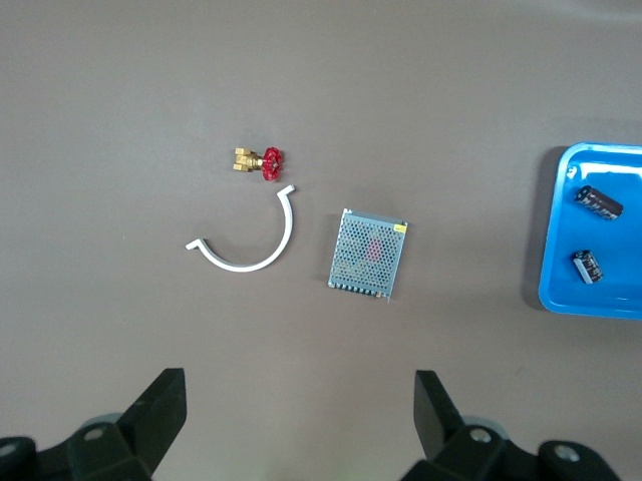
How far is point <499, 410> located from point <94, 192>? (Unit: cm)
77.7

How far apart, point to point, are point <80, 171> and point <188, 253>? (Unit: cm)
22.1

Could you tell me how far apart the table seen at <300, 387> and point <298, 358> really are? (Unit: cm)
5.3

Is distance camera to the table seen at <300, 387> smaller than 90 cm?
yes

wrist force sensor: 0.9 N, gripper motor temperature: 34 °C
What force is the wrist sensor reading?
0.9 N

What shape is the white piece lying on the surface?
It is a curved arc, like a C-shaped handle, with bent ends.

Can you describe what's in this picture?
A brass valve with a red handwheel, a white curved piece and a perforated metal box lie on a plain grey surface, with a blue tray holding two dark cylindrical parts on the right and two black gripper fingers at the bottom.

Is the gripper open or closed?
The gripper is open, with its two black fingers spread wide apart.

